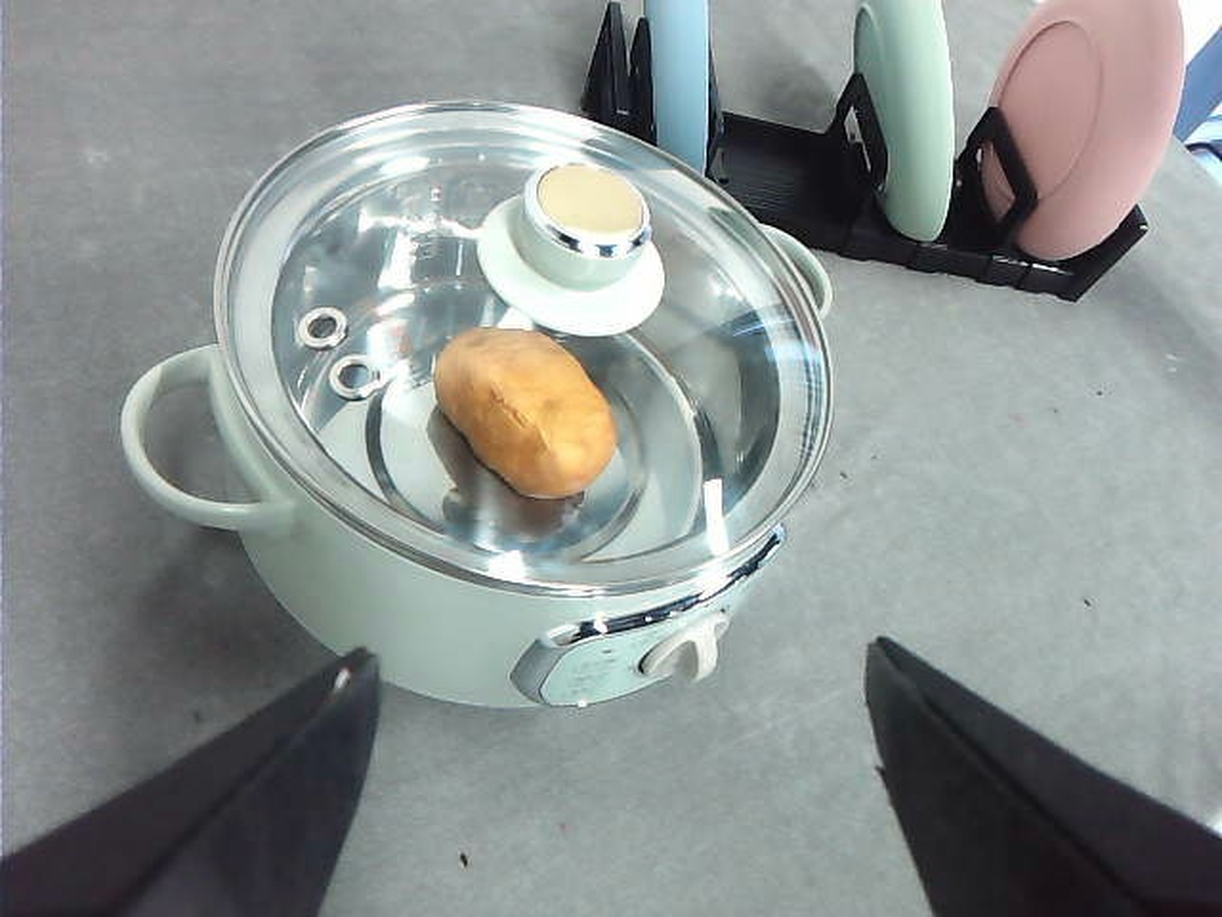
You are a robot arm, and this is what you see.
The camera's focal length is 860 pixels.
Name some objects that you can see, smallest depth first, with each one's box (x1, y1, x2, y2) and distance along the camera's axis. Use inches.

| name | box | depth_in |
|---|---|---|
| brown bread roll | [433, 329, 617, 499] | 14.5 |
| glass lid | [216, 103, 831, 596] | 14.9 |
| green plate | [853, 0, 955, 241] | 20.9 |
| pink plate | [981, 0, 1184, 260] | 22.1 |
| black dish rack | [580, 2, 1149, 300] | 26.6 |

